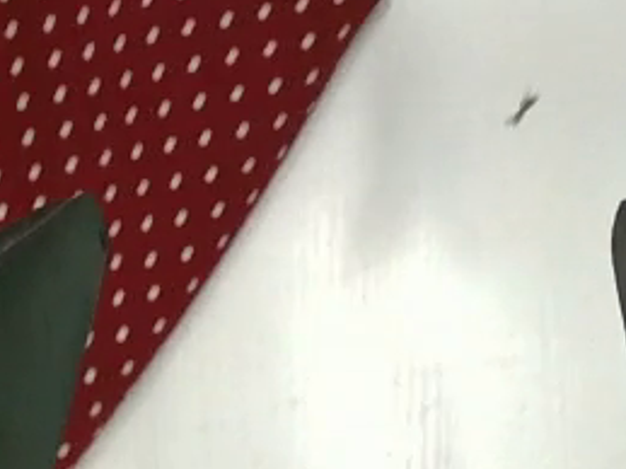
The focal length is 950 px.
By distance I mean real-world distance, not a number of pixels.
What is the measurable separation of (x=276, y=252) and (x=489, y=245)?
7.3 centimetres

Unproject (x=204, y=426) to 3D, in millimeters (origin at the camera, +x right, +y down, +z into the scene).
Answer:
(-37, 66, 344)

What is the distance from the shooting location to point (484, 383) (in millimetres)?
324

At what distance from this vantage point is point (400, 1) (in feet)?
1.032

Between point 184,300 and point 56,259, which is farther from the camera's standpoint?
point 184,300

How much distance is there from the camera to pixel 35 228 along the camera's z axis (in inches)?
5.19

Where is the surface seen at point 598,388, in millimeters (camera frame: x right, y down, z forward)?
(95, 51, 317)

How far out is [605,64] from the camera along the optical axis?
0.304 meters

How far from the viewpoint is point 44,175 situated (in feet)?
1.109

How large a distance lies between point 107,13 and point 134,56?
1.8 centimetres

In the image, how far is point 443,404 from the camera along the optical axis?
32.7 cm

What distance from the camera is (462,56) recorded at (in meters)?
0.313

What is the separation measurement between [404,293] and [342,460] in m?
0.062

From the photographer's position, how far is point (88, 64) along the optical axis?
1.082 ft

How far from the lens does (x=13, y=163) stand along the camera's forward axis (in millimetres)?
339

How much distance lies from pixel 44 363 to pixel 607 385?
0.229m

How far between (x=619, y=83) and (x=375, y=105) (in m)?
0.082

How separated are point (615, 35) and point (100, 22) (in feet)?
0.576

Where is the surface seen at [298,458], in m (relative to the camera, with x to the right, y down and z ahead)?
(-0.004, 0.076, 0.339)

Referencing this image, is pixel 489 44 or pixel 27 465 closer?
pixel 27 465
